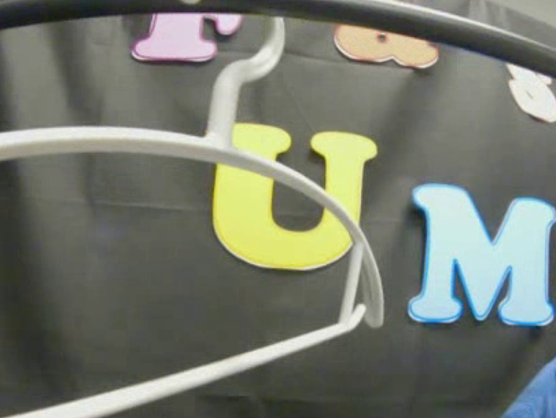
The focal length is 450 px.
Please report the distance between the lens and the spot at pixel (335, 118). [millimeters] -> The depth is 843 mm.
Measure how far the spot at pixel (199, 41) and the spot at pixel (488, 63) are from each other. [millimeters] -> Best guess: 618 mm.
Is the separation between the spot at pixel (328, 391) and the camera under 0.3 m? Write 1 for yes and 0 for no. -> 0
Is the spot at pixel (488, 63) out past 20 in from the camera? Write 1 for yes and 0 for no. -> 1
